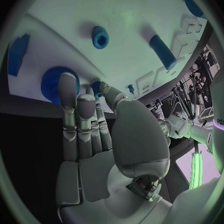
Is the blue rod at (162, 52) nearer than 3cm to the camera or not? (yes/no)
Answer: no
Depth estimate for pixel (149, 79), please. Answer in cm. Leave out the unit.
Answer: 16.4
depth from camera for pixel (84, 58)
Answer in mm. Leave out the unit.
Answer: 71
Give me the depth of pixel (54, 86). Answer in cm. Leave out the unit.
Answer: 6.7
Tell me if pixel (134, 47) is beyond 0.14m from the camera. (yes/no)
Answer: no
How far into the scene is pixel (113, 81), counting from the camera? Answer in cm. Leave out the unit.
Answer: 13.2
